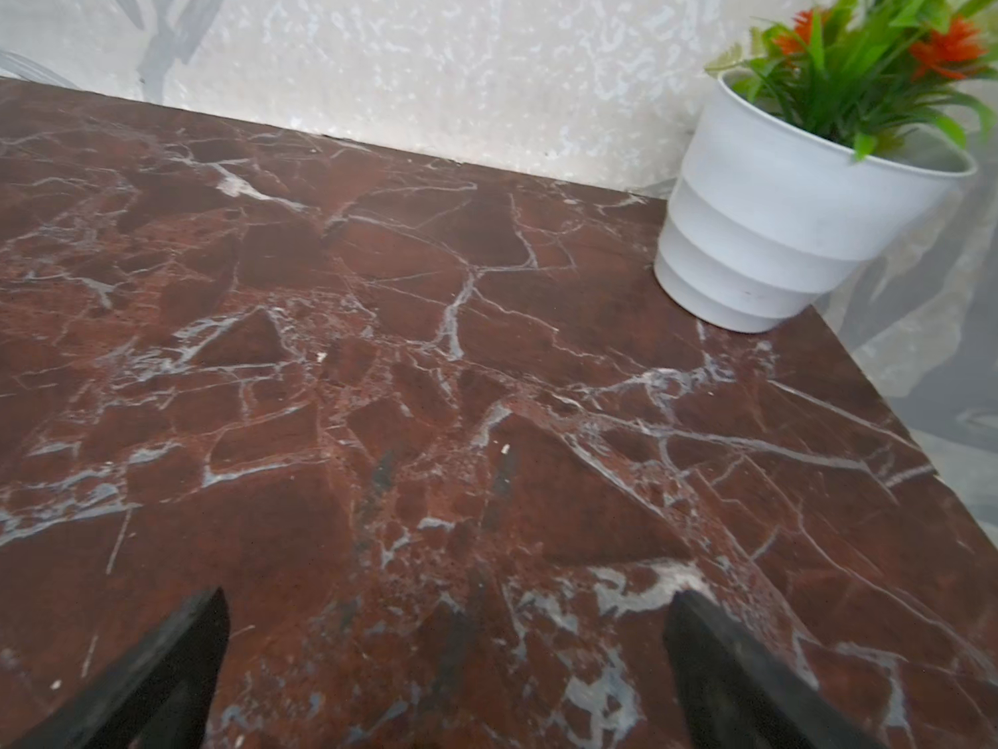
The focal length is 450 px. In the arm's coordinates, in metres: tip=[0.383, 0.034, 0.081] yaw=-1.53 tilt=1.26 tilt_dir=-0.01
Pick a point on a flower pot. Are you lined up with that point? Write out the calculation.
Flower pot: at (770, 228)
Spot straight below the gripper: (401, 692)
Error right in the image ≈ 0.186 m
Error up in the image ≈ 0.184 m
Image right, in the arm's axes = (cos(yaw), sin(yaw)) = (cos(-1.53), sin(-1.53)) = (0.041, -0.999)
Image up, in the arm's axes = (-sin(yaw), cos(yaw)) = (0.999, 0.041)
Move = error right × image right + error up × image up = 0.186 × (0.041, -0.999) + 0.184 × (0.999, 0.041) = (0.191, -0.178) m
Goal = tip + move = (0.383, 0.034) + (0.191, -0.178) = (0.574, -0.144) m
Distance to move = √(0.191² + (-0.178)²) = 0.261 m
Lined up (within 0.02 m)? 0.261 ≥ 0.02, so no
